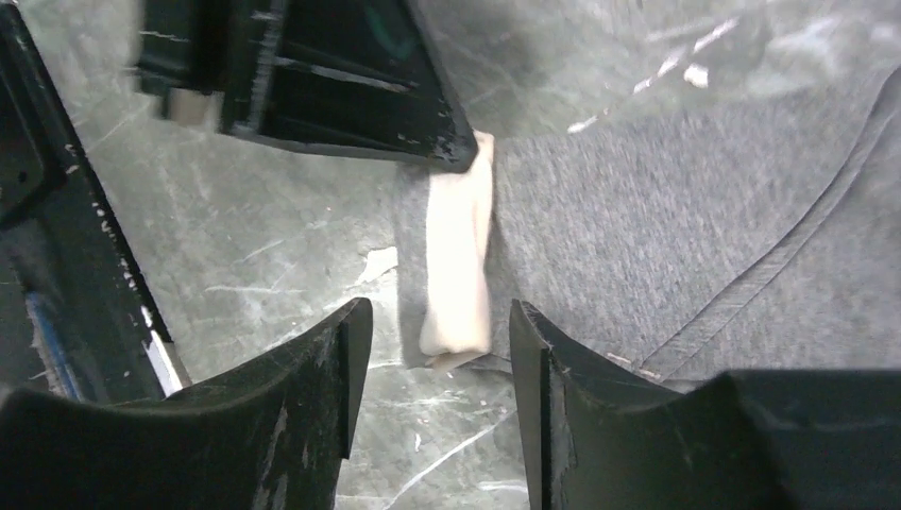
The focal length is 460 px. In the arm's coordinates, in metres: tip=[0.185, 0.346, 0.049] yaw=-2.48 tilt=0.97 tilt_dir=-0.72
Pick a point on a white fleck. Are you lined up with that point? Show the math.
White fleck: pixel (696, 77)
Where the gripper would land if it went straight down: (456, 308)
Offset right in the picture ~ 0.085 m
Offset up in the picture ~ 0.083 m
Picture right, in the arm's axes = (cos(yaw), sin(yaw)) = (cos(-2.48), sin(-2.48)) = (-0.789, -0.614)
Picture up, in the arm's axes = (-sin(yaw), cos(yaw)) = (0.614, -0.789)
Move = offset right * picture right + offset up * picture up = 0.085 * (-0.789, -0.614) + 0.083 * (0.614, -0.789) = (-0.016, -0.118) m
Target = tip + move = (0.185, 0.346) + (-0.016, -0.118) = (0.169, 0.228) m
Distance to move = sqrt((-0.016)**2 + (-0.118)**2) = 0.119 m
Lined up (within 0.02 m)? 0.119 >= 0.02, so no
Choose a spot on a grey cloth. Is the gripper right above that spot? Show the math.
Grey cloth: pixel (696, 228)
Where the gripper would land if it went straight down: (456, 308)
Offset right in the picture ~ 0.084 m
Offset up in the picture ~ 0.027 m
Picture right, in the arm's axes = (cos(yaw), sin(yaw)) = (cos(-2.48), sin(-2.48)) = (-0.789, -0.614)
Picture up, in the arm's axes = (-sin(yaw), cos(yaw)) = (0.614, -0.789)
Move = offset right * picture right + offset up * picture up = 0.084 * (-0.789, -0.614) + 0.027 * (0.614, -0.789) = (-0.050, -0.073) m
Target = tip + move = (0.185, 0.346) + (-0.050, -0.073) = (0.135, 0.273) m
Distance to move = sqrt((-0.050)**2 + (-0.073)**2) = 0.088 m
Lined up (within 0.02 m)? 0.088 >= 0.02, so no
